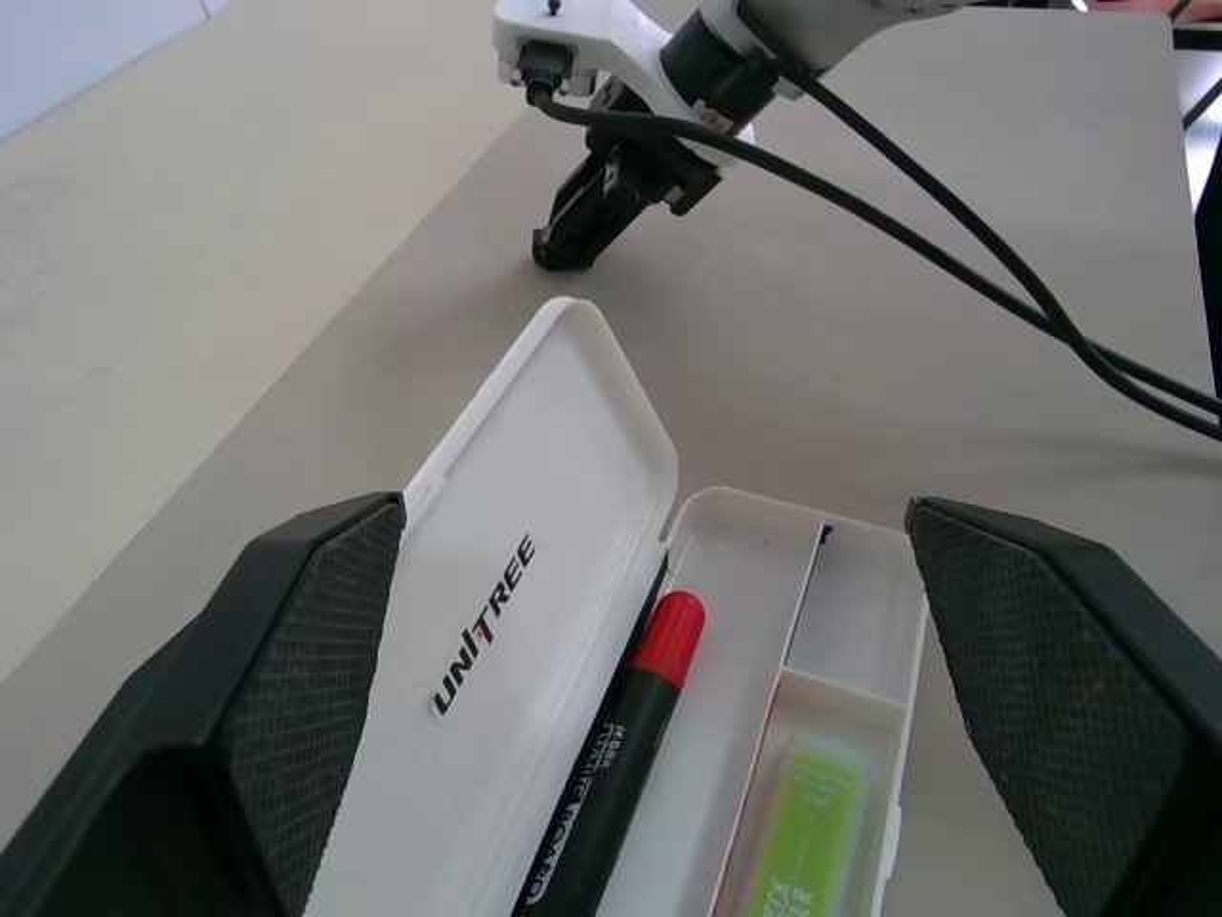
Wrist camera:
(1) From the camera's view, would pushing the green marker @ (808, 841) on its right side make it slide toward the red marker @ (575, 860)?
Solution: Yes.
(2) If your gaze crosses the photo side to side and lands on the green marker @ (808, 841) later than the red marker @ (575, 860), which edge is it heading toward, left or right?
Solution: Right.
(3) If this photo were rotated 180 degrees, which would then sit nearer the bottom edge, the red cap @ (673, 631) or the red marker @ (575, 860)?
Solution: The red cap.
